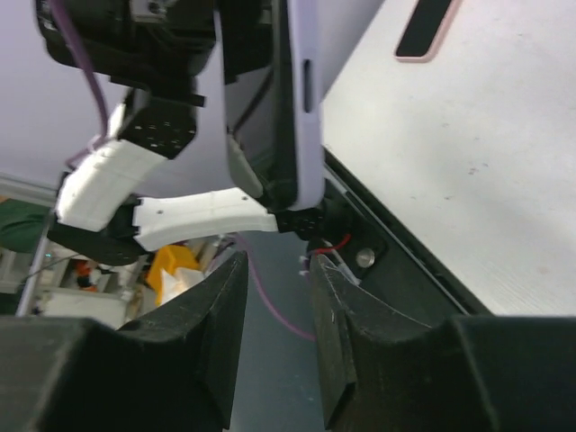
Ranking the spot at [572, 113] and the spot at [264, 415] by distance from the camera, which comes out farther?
spot at [264, 415]
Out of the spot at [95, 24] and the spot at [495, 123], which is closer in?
spot at [95, 24]
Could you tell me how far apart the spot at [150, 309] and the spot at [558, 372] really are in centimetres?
270.7
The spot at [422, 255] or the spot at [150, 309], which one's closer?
spot at [422, 255]
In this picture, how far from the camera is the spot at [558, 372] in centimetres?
3.1
